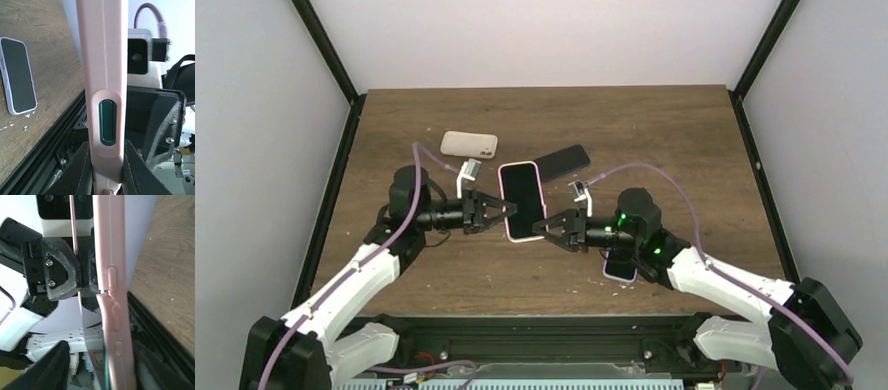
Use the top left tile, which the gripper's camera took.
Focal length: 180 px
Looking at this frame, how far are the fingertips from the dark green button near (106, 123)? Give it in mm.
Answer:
38 mm.
